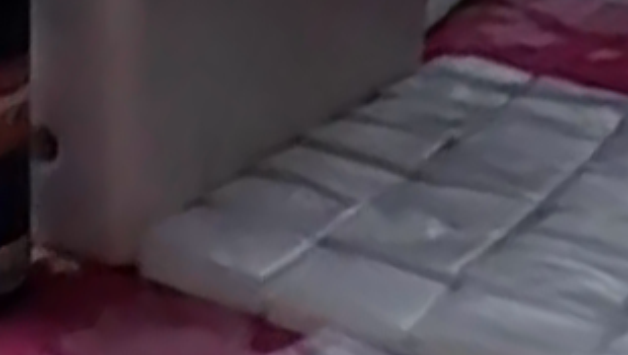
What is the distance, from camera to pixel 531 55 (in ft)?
3.87

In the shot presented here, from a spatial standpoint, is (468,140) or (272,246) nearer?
(272,246)

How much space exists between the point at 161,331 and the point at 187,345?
0.87 inches

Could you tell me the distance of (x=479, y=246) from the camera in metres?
0.85

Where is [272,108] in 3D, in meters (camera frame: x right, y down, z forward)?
(-0.026, -0.043, 0.928)

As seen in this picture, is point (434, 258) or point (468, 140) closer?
point (434, 258)

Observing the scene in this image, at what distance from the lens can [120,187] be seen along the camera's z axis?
0.85 metres

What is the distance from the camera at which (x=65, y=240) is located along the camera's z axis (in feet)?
2.83

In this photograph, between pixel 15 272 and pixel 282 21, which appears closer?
pixel 15 272

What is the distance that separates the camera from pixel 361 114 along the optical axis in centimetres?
102.1

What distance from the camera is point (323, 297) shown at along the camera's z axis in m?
0.79

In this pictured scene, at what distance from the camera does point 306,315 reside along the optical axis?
785 millimetres

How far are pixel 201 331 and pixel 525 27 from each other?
0.57 m

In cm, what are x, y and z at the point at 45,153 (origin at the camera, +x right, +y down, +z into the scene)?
(-15.1, -1.4, 83.1)

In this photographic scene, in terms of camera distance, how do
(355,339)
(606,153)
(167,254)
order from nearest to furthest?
(355,339), (167,254), (606,153)

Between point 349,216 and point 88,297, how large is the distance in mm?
162

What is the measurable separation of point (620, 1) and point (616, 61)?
23.3cm

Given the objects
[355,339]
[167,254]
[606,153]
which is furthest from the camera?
[606,153]

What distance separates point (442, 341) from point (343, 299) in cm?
5.7

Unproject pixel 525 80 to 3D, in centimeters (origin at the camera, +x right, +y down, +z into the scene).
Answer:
(15.5, -7.1, 110.1)

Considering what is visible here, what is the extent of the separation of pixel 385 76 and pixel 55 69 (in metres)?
0.32

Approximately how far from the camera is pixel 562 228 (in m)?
0.88

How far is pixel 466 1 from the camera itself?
1.31 meters
